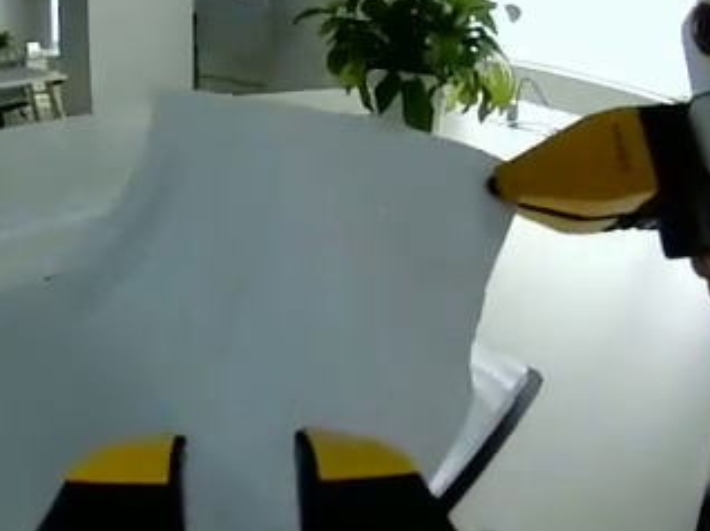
Input: What's the depth to point (499, 186) in centimetres?
Output: ~13 cm
Input: How far does point (144, 360) lie from the point of view of this shot in centimetres?
Output: ~24 cm
Input: Point (14, 7) further away than point (128, 103)?
Output: Yes
Input: Give me the range from the camera to point (244, 529). [centimetres]
Output: ~17 cm
Input: Measure how far point (499, 186) and point (244, 529) are from each other. [centimetres]
Output: ~16 cm
Input: I'd like to know the distance between point (144, 360) and point (425, 141). [centimetres]
Output: ~19 cm
Input: So how far away from us is point (519, 271) in this picture in centimetres?
Output: ~43 cm
Input: From where this photo was taken, how far away is point (425, 141) in centimetres?
Output: ~15 cm
